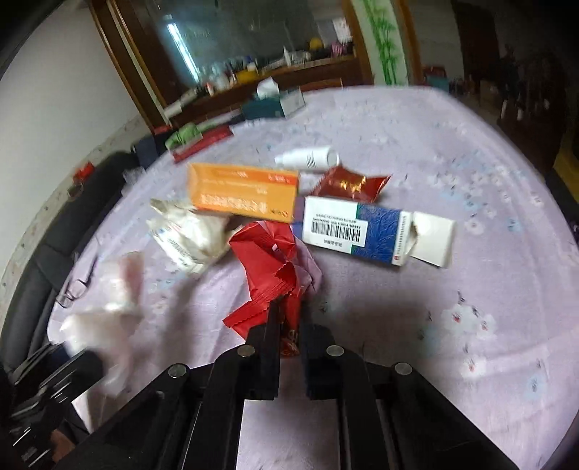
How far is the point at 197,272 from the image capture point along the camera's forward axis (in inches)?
8.05

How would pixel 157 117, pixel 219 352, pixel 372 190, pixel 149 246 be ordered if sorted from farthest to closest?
pixel 157 117 → pixel 149 246 → pixel 372 190 → pixel 219 352

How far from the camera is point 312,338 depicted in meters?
0.09

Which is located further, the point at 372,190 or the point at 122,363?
the point at 372,190

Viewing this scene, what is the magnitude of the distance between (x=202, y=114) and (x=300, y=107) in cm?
92.1

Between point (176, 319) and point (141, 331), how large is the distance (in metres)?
0.05

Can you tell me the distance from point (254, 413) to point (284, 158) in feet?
0.91

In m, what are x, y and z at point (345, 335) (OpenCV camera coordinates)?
(0.038, 0.055, 0.131)

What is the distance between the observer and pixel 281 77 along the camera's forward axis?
0.83 metres

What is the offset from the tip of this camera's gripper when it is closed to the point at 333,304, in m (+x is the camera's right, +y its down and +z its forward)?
(0.032, 0.002, 0.018)

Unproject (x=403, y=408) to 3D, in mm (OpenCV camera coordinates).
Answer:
(36, 48, 47)

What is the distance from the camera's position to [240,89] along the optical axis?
0.91 metres

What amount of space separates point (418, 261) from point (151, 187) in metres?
0.55

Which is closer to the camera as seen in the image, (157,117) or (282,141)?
(282,141)

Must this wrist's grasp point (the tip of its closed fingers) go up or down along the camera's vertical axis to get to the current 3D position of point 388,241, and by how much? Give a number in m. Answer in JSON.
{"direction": "up", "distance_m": 0.041}

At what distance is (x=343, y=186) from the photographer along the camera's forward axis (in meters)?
0.18

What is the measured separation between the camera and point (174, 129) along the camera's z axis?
1.18 m

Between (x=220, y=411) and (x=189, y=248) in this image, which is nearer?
(x=220, y=411)

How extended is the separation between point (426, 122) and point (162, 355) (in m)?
0.49

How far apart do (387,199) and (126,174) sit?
4.806 feet

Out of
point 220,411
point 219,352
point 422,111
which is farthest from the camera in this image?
point 422,111

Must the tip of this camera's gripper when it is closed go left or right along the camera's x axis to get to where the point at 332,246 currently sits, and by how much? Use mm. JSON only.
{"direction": "right", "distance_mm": 32}

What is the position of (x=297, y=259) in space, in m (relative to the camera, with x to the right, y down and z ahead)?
(0.007, 0.006, 0.130)

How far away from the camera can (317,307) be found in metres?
0.15

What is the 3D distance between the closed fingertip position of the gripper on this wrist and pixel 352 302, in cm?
4.7

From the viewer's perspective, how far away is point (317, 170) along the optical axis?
24.5 cm

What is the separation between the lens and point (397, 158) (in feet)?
0.76
